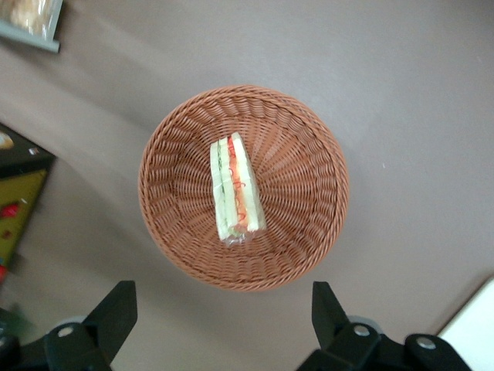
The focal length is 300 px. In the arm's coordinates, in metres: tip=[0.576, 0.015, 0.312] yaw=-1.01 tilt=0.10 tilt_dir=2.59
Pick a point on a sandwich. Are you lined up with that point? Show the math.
Sandwich: pixel (235, 189)
Where the gripper would land: (253, 196)
Gap right in the picture ~ -0.023 m
Gap up in the picture ~ 0.007 m
Picture right, in the arm's axes = (cos(yaw), sin(yaw)) = (cos(-1.01), sin(-1.01)) = (0.532, -0.847)
Picture up, in the arm's axes = (-sin(yaw), cos(yaw)) = (0.847, 0.532)
Move = gap right * picture right + gap up * picture up = -0.023 * (0.532, -0.847) + 0.007 * (0.847, 0.532) = (-0.006, 0.023) m
Goal = tip + move = (0.576, 0.015) + (-0.006, 0.023) = (0.570, 0.038) m
Length of the move = sqrt((-0.006)**2 + 0.023**2) = 0.024 m
Lined up (within 0.02 m)? 0.024 >= 0.02, so no
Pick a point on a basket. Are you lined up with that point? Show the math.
Basket: pixel (309, 232)
Where the gripper would land: (253, 196)
Gap right in the picture ~ 0.078 m
Gap up in the picture ~ -0.074 m
Picture right, in the arm's axes = (cos(yaw), sin(yaw)) = (cos(-1.01), sin(-1.01)) = (0.532, -0.847)
Picture up, in the arm's axes = (-sin(yaw), cos(yaw)) = (0.847, 0.532)
Move = gap right * picture right + gap up * picture up = 0.078 * (0.532, -0.847) + (-0.074) * (0.847, 0.532) = (-0.021, -0.105) m
Goal = tip + move = (0.576, 0.015) + (-0.021, -0.105) = (0.555, -0.090) m
Length of the move = sqrt((-0.021)**2 + (-0.105)**2) = 0.107 m
Lined up (within 0.02 m)? 0.107 >= 0.02, so no
